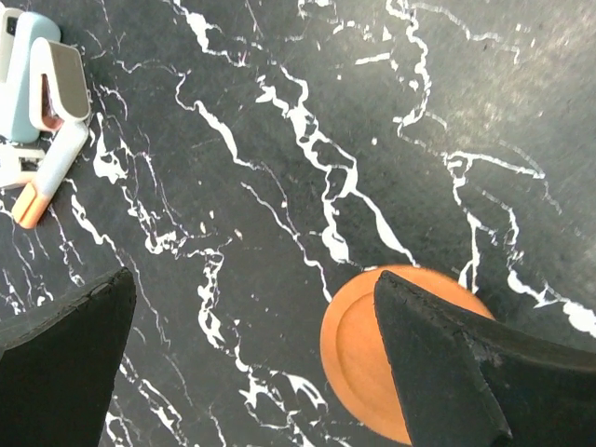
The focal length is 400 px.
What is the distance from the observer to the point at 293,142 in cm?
22.9

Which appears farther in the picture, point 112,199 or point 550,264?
point 112,199

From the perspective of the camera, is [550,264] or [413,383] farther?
[550,264]

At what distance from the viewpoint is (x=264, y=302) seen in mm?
245

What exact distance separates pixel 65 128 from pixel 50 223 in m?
0.092

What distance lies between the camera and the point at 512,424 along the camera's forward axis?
75 millimetres

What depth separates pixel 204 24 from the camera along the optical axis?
250mm

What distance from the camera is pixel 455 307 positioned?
0.109 m

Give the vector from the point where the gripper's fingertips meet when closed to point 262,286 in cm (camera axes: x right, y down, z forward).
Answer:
(-0.6, 1.9, 9.7)

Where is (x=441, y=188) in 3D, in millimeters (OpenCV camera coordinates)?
(67, -16, 197)

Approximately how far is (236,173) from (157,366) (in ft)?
0.519

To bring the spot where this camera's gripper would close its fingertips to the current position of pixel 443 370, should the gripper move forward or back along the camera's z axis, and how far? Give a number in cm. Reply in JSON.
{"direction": "back", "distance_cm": 4.8}

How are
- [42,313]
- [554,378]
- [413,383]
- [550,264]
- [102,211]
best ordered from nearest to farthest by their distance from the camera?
1. [554,378]
2. [42,313]
3. [413,383]
4. [550,264]
5. [102,211]

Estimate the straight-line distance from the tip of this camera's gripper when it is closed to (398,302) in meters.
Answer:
0.052

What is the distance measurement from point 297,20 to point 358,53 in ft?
0.136

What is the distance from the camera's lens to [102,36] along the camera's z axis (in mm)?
292

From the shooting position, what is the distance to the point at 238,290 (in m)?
0.253

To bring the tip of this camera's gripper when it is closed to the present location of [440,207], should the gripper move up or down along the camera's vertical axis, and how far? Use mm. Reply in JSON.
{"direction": "up", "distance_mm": 27}

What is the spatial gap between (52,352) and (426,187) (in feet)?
0.560

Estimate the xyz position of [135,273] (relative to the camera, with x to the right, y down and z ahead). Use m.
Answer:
(-0.123, 0.038, 0.293)

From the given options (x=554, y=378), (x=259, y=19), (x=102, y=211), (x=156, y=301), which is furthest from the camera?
(x=102, y=211)

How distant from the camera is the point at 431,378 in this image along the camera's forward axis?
10.7 centimetres

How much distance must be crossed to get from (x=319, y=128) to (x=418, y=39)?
2.47 inches

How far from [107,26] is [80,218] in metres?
0.151

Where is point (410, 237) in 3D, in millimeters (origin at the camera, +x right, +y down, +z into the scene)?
(55, 7, 205)

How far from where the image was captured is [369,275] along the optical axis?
0.208 m
